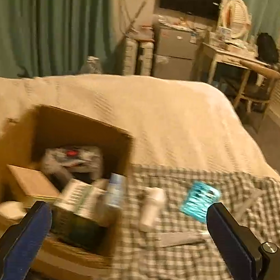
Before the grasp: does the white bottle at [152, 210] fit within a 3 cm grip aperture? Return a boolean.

False

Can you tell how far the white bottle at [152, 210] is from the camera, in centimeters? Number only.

41.3

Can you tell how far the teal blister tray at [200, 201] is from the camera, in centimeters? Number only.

46.1

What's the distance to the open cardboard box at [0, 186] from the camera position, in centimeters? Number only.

33.6

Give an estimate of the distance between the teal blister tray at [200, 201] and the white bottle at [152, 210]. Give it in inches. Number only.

5.0

